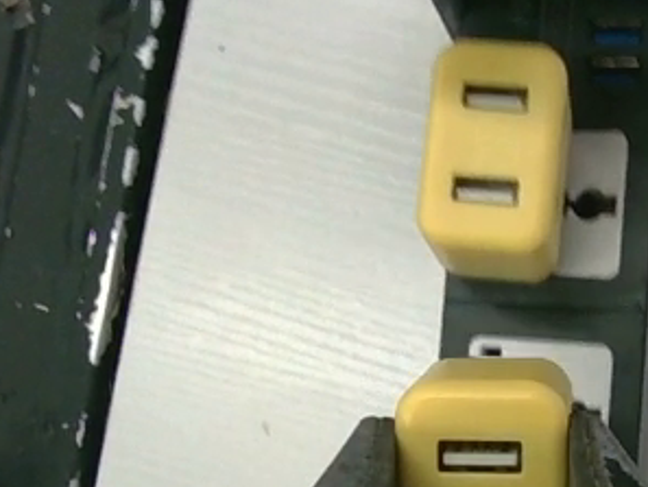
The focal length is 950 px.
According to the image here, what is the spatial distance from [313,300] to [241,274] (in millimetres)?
24

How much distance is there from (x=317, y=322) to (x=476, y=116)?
0.11 m

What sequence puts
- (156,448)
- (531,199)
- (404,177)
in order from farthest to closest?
1. (156,448)
2. (404,177)
3. (531,199)

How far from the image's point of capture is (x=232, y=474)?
0.29 metres

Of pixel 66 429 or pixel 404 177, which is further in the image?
pixel 66 429

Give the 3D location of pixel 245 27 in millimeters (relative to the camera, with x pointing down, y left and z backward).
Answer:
(-63, 21, -291)

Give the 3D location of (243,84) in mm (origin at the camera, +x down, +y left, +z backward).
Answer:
(-46, 22, -291)

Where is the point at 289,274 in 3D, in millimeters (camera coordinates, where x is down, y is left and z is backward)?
(9, 9, -284)

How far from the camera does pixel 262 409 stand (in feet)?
0.94

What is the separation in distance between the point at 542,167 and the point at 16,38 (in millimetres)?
201

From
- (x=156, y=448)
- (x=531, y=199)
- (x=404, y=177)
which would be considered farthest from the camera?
(x=156, y=448)

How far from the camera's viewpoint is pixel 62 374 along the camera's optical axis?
1.020ft

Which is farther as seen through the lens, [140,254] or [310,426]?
[140,254]

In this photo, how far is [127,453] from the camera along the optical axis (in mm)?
303

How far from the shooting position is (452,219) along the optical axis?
0.18 meters

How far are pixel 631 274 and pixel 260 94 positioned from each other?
5.04 inches

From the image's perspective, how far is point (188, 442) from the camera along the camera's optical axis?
0.968ft

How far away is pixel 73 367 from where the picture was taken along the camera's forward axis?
0.31 m

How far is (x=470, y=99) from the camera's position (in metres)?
0.18

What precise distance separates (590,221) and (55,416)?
7.25 inches

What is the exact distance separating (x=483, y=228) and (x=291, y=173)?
114mm

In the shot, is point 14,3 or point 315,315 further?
point 14,3

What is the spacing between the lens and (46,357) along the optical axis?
1.027 ft
